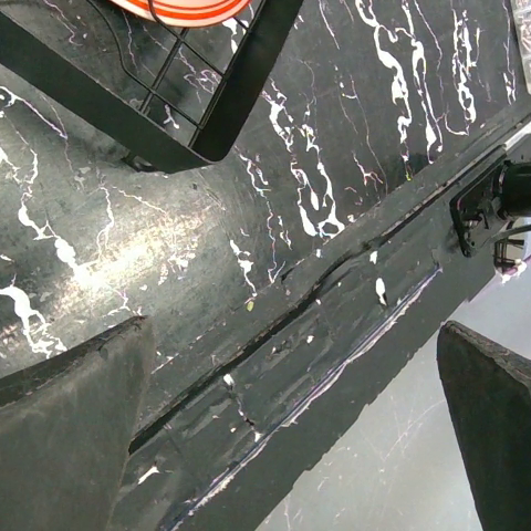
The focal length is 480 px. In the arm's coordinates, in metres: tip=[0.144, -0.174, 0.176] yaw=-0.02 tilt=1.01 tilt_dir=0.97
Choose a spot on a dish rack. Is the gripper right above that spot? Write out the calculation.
Dish rack: at (200, 135)
Going straight down, the gripper lands at: (104, 281)
Offset right in the picture: about 0.044 m
Offset up in the picture: about 0.082 m
Picture right, in the arm's axes = (cos(yaw), sin(yaw)) = (cos(-0.02), sin(-0.02)) = (1.000, -0.020)
Picture up, in the arm's axes = (-sin(yaw), cos(yaw)) = (0.020, 1.000)
Move = offset right * picture right + offset up * picture up = 0.044 * (1.000, -0.020) + 0.082 * (0.020, 1.000) = (0.046, 0.081) m
Goal = tip + move = (0.144, -0.174) + (0.046, 0.081) = (0.190, -0.093) m
Length of the move = sqrt(0.046^2 + 0.081^2) = 0.093 m
Lined up (within 0.02 m)? 0.093 >= 0.02, so no
